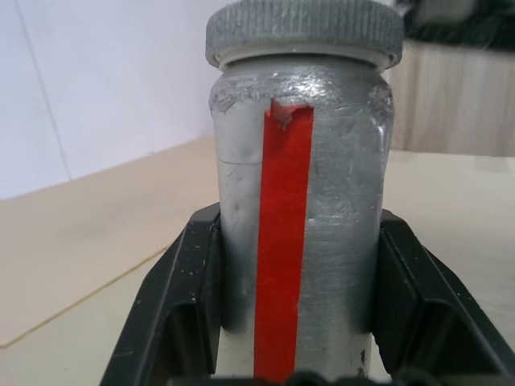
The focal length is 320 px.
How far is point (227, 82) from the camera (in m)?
0.067
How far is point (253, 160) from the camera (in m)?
0.064
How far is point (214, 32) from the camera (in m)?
0.066
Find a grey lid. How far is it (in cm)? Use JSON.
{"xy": [364, 30], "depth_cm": 5.9}
